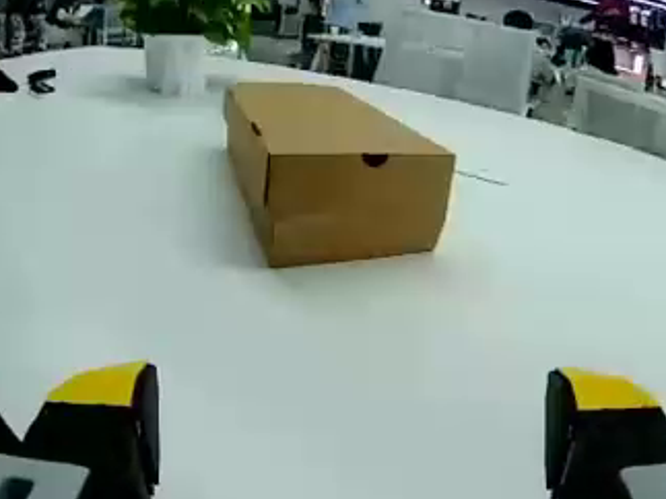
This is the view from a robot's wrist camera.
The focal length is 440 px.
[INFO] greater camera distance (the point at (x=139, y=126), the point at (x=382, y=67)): the point at (x=382, y=67)
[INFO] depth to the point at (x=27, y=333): 0.232 m
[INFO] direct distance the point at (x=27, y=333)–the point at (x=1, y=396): 0.057 m
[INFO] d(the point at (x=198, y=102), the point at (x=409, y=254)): 0.592 m
